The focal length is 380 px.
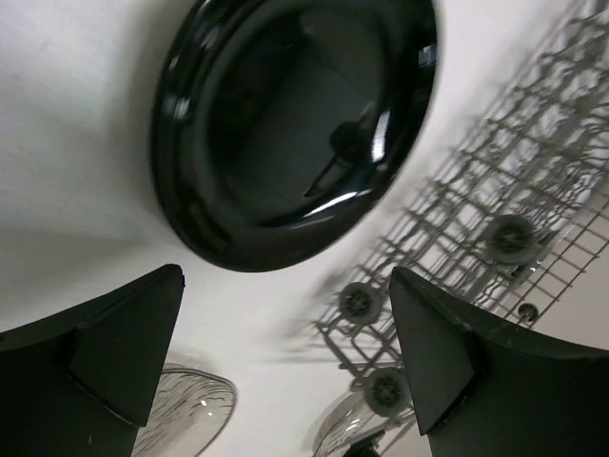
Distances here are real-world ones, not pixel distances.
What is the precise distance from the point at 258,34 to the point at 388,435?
1.12m

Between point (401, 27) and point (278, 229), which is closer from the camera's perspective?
point (401, 27)

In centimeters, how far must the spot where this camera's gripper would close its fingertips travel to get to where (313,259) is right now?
10.4

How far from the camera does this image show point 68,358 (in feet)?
0.26

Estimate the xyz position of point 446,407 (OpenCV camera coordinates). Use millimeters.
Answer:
(37, 43, 91)

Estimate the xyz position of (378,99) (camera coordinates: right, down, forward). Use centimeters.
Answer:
(3.9, -6.5, 18.2)

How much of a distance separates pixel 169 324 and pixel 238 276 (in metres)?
0.08

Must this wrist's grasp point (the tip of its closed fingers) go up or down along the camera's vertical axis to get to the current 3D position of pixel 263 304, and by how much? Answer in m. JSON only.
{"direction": "down", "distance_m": 0.030}

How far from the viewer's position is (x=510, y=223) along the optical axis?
22.3 cm

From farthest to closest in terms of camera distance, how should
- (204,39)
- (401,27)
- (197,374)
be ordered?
(197,374) > (401,27) > (204,39)

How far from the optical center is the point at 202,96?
0.12m

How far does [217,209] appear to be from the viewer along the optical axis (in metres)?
0.16

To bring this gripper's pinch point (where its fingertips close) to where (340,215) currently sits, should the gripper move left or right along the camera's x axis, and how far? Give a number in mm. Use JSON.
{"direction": "right", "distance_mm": 29}

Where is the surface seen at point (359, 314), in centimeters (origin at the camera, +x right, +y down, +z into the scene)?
(4.4, 5.8, 26.4)

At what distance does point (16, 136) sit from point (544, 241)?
0.26 metres

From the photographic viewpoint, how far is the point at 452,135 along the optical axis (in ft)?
0.88

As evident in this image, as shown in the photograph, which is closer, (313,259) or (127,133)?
(127,133)

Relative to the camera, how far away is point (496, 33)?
0.23 metres

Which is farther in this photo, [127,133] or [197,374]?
[197,374]

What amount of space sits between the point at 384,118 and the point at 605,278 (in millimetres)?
950

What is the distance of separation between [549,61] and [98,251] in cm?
34.1

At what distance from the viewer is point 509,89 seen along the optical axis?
0.28 metres

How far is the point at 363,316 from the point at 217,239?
14.1 centimetres

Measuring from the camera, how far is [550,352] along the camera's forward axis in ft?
0.21

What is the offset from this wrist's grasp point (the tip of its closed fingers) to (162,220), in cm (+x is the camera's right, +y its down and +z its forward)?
(-5.2, -2.2, 0.9)

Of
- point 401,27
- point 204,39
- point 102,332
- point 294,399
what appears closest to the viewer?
point 102,332

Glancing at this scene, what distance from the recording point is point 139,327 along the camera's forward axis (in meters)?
0.11
